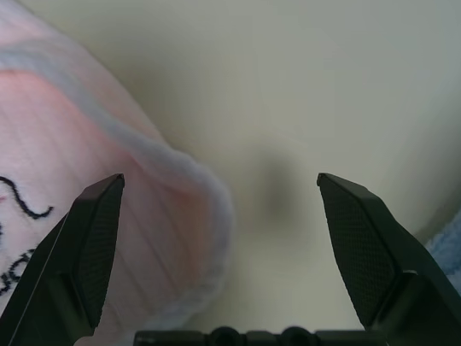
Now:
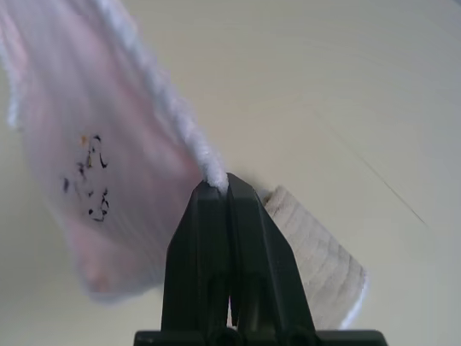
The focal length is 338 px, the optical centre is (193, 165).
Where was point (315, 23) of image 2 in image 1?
out of view
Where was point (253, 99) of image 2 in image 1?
out of view
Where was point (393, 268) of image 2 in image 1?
out of view
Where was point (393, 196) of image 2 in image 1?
out of view
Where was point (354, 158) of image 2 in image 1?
out of view
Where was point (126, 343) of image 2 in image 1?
out of view
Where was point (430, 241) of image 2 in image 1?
out of view
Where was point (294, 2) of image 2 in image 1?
out of view
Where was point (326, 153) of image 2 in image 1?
out of view
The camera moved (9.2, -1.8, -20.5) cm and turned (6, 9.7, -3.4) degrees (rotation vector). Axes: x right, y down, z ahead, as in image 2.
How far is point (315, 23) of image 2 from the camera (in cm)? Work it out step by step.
In image 1: out of view, so can't triangulate
Depth ≈ 55.1 cm
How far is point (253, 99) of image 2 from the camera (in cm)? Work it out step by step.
In image 1: out of view, so can't triangulate
Depth ≈ 46.4 cm
